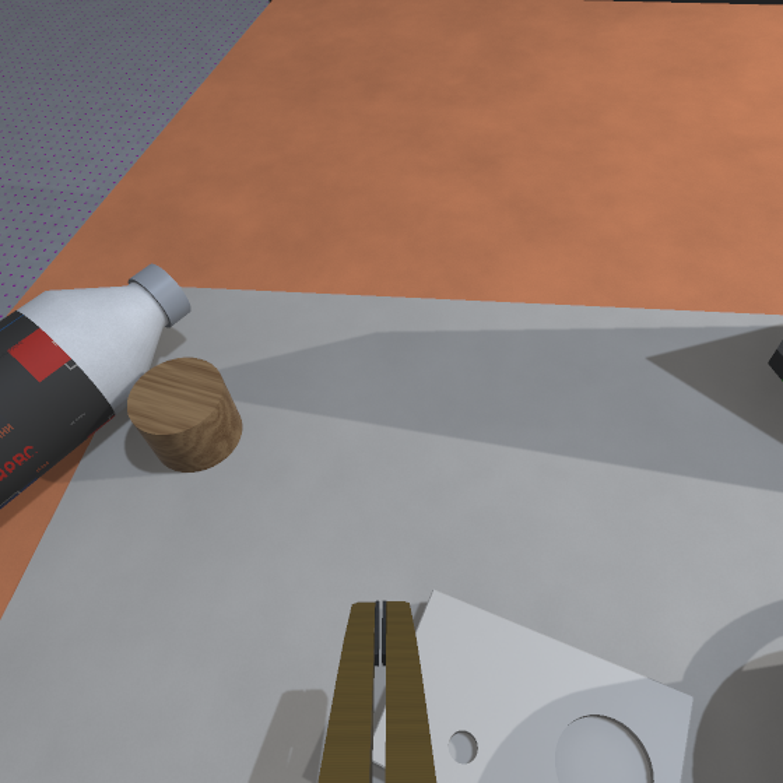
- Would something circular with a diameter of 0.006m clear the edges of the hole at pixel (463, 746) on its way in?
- Yes.
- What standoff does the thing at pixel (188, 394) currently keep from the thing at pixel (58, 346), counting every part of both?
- Approximately 0.004m.
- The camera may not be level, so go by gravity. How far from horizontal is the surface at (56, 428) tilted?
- Approximately 84 deg.
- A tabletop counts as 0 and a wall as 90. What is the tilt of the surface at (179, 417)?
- Approximately 0 deg.
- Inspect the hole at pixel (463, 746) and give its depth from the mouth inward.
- Approximately 0.005m.
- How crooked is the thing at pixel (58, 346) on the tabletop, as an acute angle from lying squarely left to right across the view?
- Approximately 51 deg.
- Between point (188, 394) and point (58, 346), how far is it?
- Approximately 0.056m.
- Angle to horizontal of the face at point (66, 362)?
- Approximately 48 deg.
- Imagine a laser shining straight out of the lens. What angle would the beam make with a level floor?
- Approximately 53 deg.
